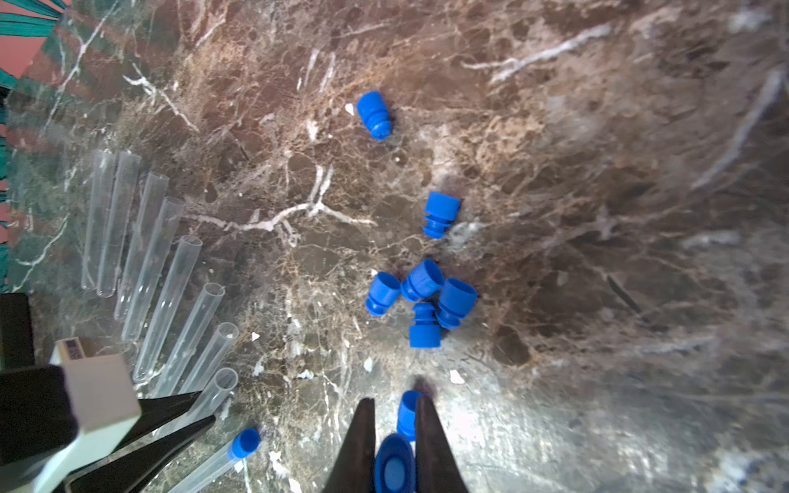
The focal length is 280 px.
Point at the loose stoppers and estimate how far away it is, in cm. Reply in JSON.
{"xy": [422, 279], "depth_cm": 13.3}
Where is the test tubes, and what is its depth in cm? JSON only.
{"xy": [171, 298], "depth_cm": 25.4}
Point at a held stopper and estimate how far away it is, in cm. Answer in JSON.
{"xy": [395, 467], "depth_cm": 7.1}
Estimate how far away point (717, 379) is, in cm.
9.9
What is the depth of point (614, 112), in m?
0.114
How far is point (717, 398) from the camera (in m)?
0.099
